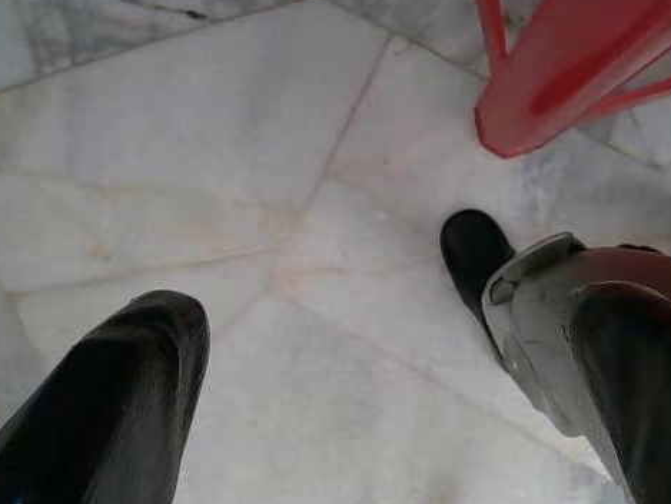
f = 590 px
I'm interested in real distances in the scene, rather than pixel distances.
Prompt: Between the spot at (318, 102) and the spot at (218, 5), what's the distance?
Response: Approximately 5.9 in

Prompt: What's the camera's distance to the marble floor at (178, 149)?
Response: Approximately 26.2 in

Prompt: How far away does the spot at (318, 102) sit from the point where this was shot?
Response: Approximately 25.3 in

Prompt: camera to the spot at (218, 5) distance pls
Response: Approximately 25.4 in

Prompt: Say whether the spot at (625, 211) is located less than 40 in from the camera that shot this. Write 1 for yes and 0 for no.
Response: 1

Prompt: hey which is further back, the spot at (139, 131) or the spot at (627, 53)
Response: The spot at (139, 131)

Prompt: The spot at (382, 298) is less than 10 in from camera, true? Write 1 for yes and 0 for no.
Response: 0

